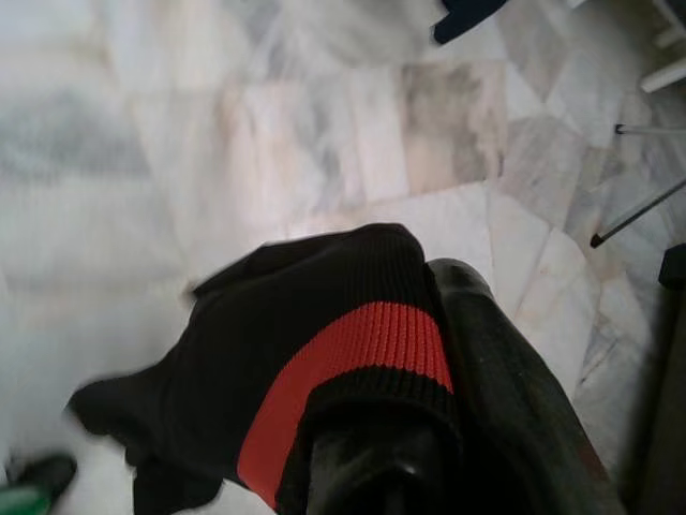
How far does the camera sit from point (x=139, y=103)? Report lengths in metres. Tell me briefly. Somewhere near 0.72 m.
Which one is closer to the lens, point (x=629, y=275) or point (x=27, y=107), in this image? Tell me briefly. Point (x=27, y=107), by the look of it.
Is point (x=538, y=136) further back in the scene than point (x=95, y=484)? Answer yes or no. yes
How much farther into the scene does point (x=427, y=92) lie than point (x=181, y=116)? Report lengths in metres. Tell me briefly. by 0.24 m
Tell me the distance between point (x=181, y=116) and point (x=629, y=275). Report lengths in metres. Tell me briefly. The distance is about 1.21 m.
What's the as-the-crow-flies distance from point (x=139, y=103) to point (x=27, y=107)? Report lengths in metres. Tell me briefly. Roughly 0.16 m.
